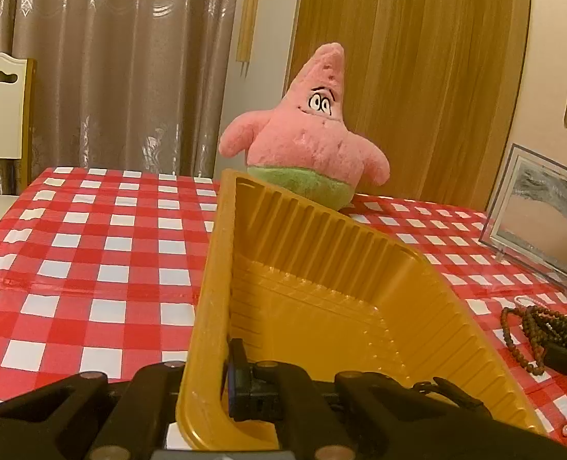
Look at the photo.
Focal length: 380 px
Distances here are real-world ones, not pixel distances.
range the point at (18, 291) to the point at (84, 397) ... 247 millimetres
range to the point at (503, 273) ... 495 millimetres
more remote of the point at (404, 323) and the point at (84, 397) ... the point at (404, 323)
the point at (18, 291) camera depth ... 250 millimetres
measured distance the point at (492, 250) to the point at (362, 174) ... 254 millimetres
